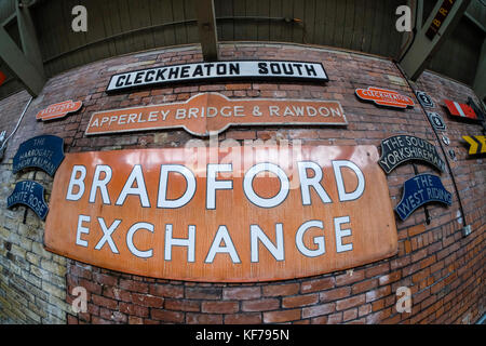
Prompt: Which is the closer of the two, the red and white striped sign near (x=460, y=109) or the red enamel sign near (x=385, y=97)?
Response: The red enamel sign, I think.

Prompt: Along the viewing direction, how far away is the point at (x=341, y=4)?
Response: The depth is 2.77 meters.

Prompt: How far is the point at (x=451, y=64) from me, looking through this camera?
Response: Estimated at 3.78 meters.

